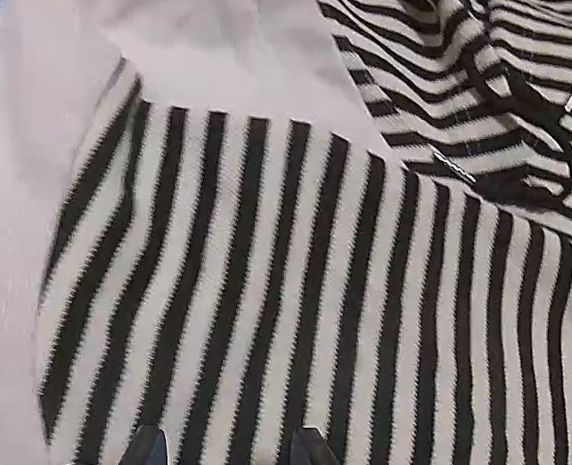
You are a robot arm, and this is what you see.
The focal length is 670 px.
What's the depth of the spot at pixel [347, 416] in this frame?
I'd say 21.7 cm.
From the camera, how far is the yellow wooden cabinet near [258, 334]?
I can't find the yellow wooden cabinet in this picture.
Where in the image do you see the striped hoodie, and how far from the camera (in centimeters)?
[339, 256], 24.7 cm
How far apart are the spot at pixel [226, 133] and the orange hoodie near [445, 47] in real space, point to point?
I can't tell, because I don't see any orange hoodie.
